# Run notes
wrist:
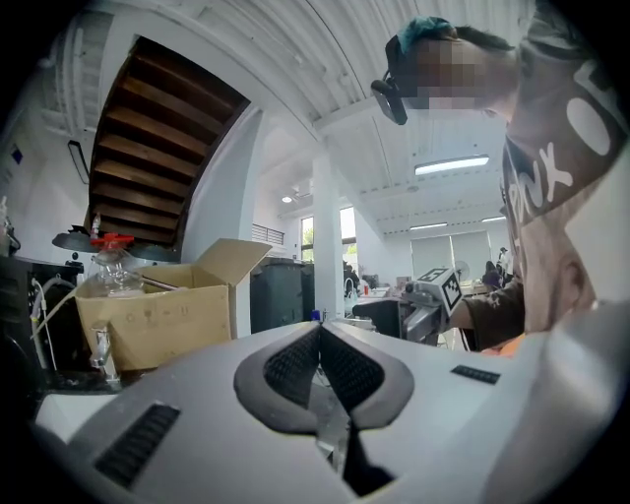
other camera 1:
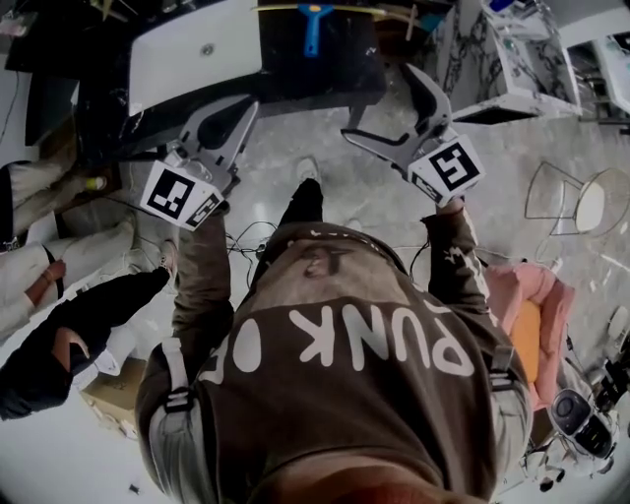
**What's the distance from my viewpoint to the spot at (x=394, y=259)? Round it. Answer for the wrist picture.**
17 ft.

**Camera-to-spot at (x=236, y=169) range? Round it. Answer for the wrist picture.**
4 ft.

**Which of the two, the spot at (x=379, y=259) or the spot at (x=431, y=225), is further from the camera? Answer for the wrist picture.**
The spot at (x=379, y=259).

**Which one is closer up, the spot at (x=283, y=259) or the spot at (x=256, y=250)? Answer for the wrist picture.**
The spot at (x=256, y=250).

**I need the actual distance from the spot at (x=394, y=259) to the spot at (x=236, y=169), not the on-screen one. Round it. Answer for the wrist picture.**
18 ft.

